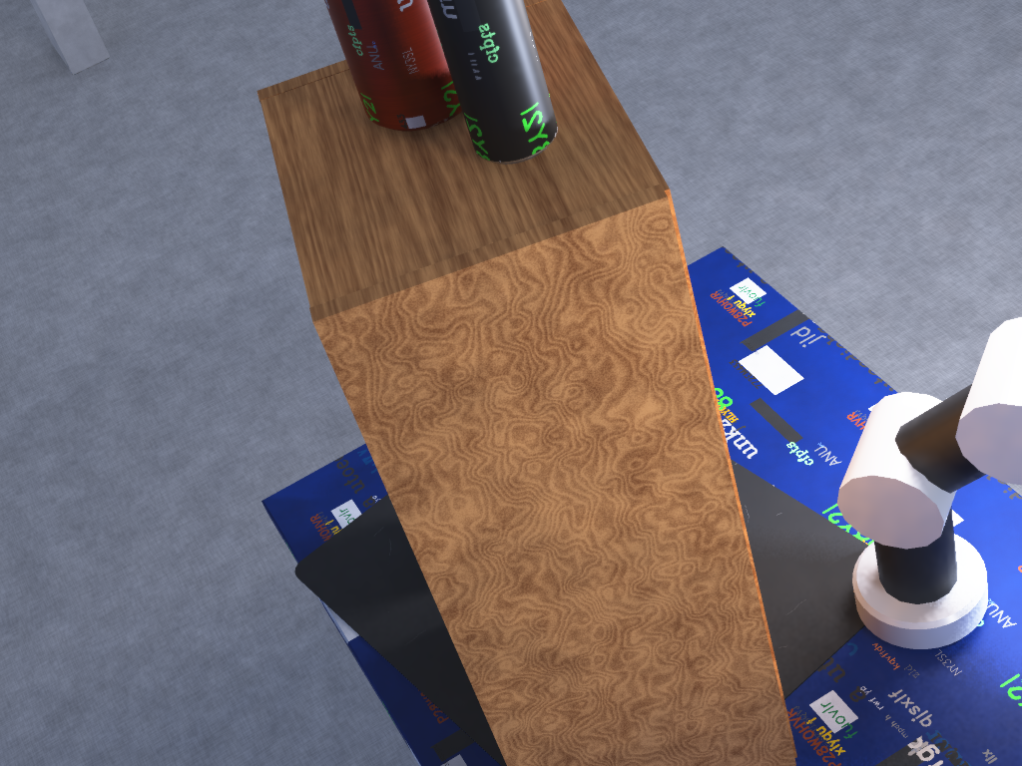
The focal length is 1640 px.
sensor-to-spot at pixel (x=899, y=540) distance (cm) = 128.9
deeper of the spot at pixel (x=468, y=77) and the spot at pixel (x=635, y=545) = spot at pixel (x=635, y=545)
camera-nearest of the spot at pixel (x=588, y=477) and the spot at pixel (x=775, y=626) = spot at pixel (x=588, y=477)
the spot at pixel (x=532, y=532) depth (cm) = 108.0
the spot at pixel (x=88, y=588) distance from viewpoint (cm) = 269.6
